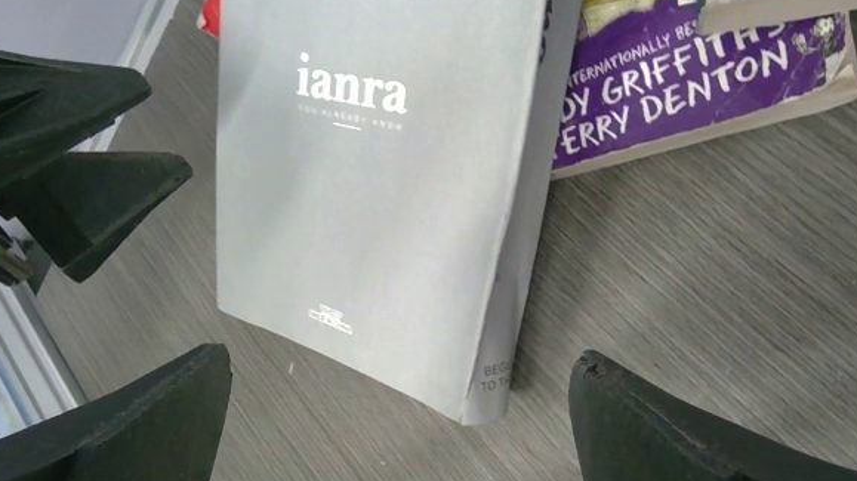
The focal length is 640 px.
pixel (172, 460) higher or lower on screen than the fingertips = lower
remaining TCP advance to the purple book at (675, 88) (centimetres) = 11.3
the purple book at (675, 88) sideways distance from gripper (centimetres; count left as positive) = -9.7
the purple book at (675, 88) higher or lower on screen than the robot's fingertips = higher
